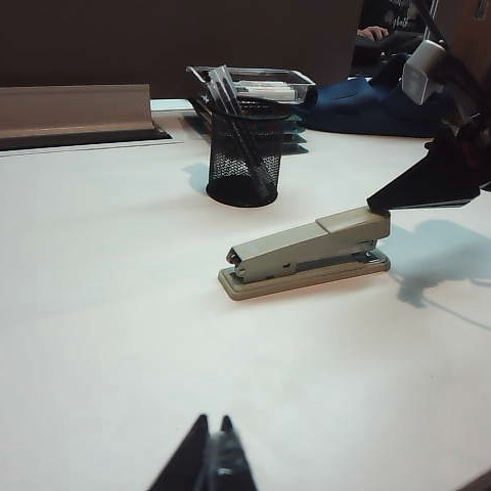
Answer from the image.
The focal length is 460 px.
<question>On which side, left or right, of the fingers is the stapler @ 335,248?</question>
<answer>right</answer>
<question>Robot, how far forward along the tool axis is the stapler @ 335,248 from your fingertips?</question>
<answer>27.7 centimeters</answer>
